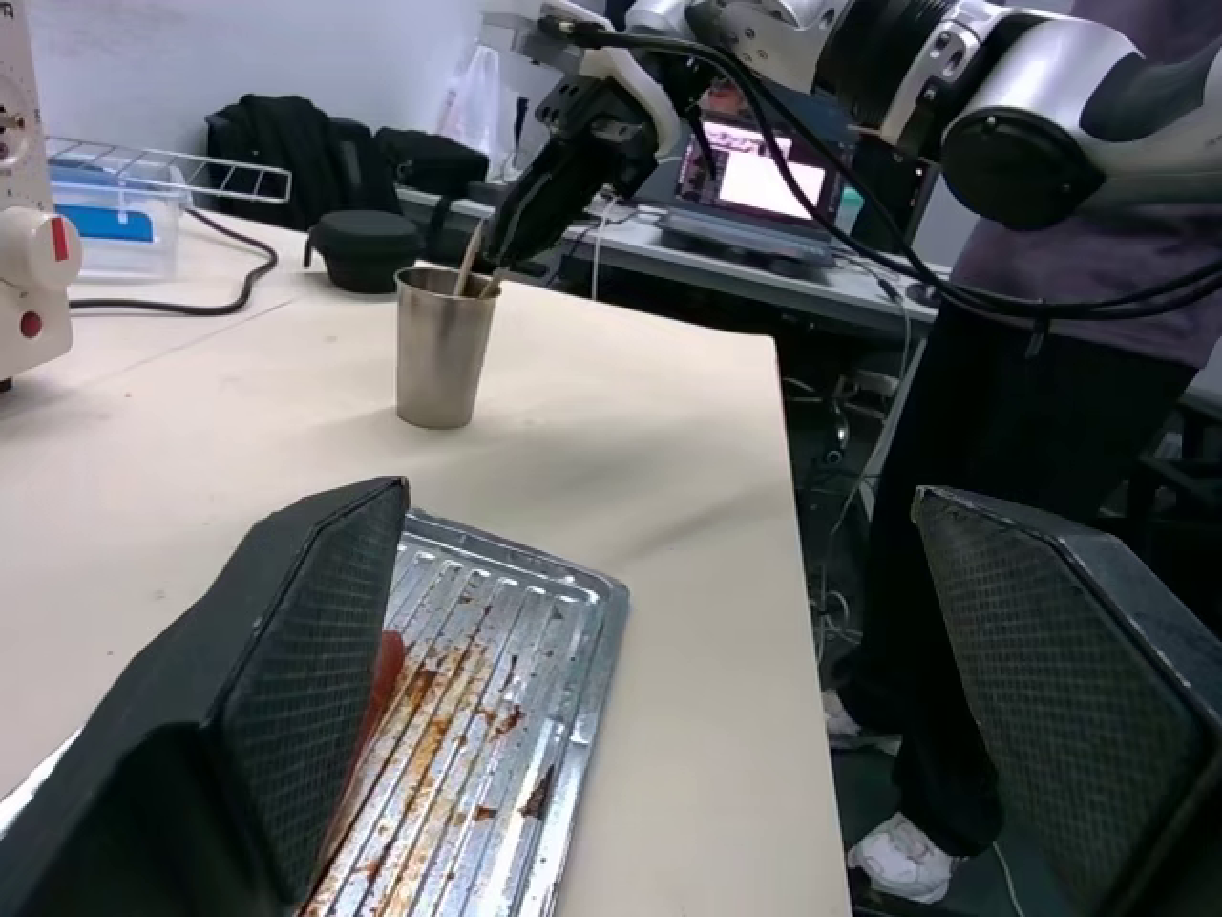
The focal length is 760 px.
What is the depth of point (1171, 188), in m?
0.298
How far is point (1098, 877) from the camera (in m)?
0.066
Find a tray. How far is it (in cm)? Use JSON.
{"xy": [461, 807], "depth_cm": 22.1}
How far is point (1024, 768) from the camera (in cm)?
7.7
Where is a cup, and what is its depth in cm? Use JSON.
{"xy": [443, 325], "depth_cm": 41.0}
